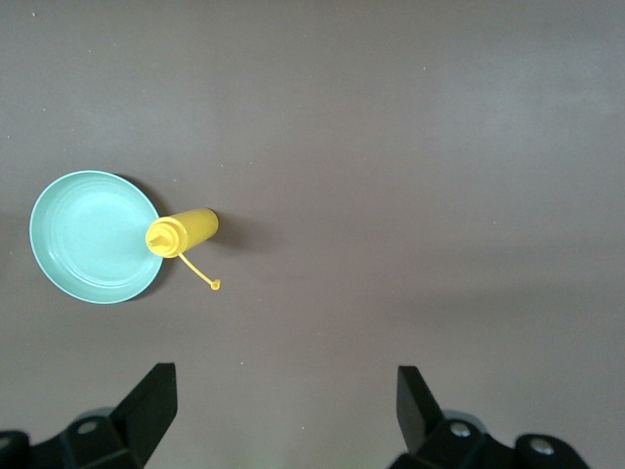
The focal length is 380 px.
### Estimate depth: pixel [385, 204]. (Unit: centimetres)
55.5 centimetres.

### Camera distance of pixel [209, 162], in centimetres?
55.1 centimetres.

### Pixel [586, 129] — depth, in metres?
0.531 metres.

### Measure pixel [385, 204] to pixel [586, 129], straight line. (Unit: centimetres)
30.2 centimetres.

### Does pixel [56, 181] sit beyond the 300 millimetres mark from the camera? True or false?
True.

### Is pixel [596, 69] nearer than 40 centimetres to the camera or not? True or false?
False.

